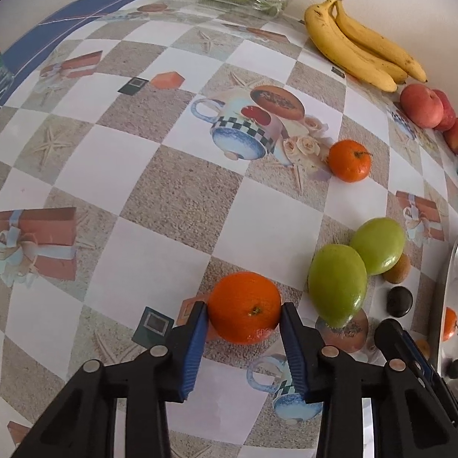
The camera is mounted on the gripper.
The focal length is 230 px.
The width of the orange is 3.7 centimetres.
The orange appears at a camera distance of 10.5 centimetres.
